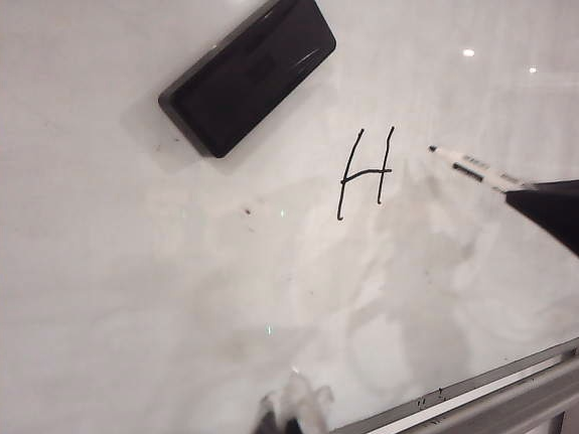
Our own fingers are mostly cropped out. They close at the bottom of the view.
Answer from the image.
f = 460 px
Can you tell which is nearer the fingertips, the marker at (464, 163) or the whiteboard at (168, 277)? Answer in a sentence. That's the whiteboard.
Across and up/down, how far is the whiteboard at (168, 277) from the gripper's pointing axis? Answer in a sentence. The gripper should go 10.1 cm left and 9.9 cm down.
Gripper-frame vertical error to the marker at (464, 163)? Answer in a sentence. For the arm to point straight at the marker at (464, 163), its up/down shift in the gripper's own frame is 5.3 cm down.
